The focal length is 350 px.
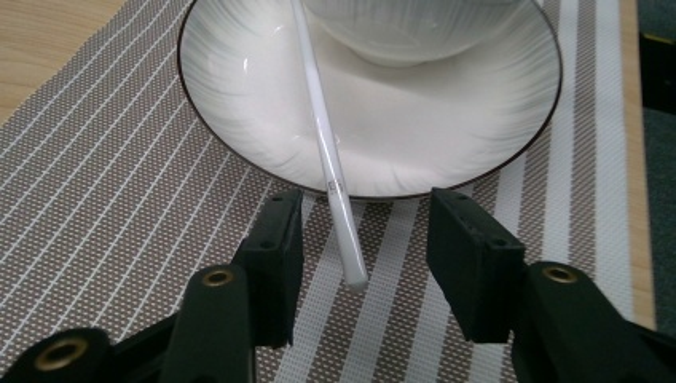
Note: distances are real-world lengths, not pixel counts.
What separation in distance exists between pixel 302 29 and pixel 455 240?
0.503 feet

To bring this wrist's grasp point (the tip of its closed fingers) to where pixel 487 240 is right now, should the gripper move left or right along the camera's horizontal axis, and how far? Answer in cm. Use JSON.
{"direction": "right", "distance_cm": 2.2}

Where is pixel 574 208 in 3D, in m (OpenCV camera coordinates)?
(0.112, 0.008, 0.162)

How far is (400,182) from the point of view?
15.1cm

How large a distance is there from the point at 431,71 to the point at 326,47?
0.060 metres

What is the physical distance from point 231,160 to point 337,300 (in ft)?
0.274

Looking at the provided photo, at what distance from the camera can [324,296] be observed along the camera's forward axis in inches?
5.55

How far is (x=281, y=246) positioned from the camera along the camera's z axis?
0.073 m

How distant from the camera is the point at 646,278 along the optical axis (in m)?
0.148

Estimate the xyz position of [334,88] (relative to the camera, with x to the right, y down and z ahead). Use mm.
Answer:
(-2, -54, 182)

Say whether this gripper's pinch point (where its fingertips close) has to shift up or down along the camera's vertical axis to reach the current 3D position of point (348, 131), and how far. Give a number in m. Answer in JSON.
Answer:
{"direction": "up", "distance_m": 0.036}

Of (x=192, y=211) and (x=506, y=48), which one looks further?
(x=506, y=48)

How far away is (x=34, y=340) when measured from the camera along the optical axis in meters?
0.131

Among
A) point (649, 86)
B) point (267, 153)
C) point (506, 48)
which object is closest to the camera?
point (267, 153)

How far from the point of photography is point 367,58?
18.5cm

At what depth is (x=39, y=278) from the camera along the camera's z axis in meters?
0.141

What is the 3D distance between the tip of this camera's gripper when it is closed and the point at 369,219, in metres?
0.045

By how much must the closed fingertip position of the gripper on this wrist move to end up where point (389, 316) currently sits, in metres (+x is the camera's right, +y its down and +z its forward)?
(0.012, 0.043, 0.026)

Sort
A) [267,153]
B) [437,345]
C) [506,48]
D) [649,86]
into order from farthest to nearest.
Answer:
1. [649,86]
2. [506,48]
3. [267,153]
4. [437,345]

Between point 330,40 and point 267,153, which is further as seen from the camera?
point 330,40

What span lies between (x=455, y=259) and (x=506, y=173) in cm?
10.6

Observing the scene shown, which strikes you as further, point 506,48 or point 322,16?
point 506,48

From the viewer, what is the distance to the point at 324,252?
0.489 ft

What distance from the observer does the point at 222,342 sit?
0.052 metres

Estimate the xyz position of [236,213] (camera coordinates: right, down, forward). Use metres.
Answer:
(-0.045, 0.010, 0.156)

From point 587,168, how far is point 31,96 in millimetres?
290

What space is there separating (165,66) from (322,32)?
0.092 metres
